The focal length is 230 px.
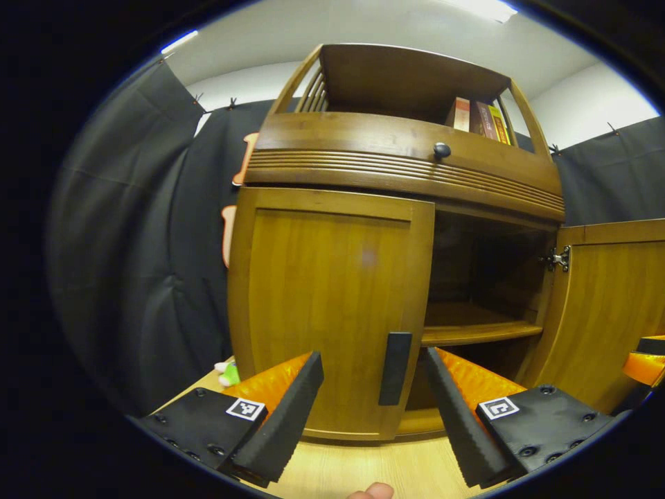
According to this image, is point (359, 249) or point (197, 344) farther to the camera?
point (197, 344)

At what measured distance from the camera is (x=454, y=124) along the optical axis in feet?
1.345

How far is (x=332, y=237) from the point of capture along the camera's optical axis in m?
0.285

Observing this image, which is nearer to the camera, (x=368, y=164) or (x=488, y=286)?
(x=368, y=164)

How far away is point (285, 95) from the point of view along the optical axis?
34.4 cm

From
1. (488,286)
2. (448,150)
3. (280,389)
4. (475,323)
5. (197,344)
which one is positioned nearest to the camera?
(280,389)

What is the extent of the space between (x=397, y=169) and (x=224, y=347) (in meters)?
1.106

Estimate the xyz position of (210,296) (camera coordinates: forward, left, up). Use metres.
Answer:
(0.865, 0.552, -0.227)

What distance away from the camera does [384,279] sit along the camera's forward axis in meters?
0.279

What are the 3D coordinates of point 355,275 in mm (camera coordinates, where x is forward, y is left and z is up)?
(283, -29, -38)

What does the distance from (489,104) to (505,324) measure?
781mm

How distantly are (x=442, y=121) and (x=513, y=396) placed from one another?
3.061ft

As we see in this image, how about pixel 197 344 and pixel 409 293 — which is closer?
pixel 409 293

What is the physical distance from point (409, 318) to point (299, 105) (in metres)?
0.568

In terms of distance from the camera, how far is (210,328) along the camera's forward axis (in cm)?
86.9

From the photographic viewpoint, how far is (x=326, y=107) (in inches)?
26.81

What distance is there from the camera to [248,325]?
0.291 meters

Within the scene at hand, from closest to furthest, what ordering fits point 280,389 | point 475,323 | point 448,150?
point 280,389 → point 448,150 → point 475,323

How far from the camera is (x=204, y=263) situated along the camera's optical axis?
866mm

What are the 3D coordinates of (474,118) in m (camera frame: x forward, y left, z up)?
(0.418, -0.372, 0.428)

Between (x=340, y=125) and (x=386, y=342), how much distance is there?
377 mm

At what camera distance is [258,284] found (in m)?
0.292

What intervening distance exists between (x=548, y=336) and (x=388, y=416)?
0.338 metres
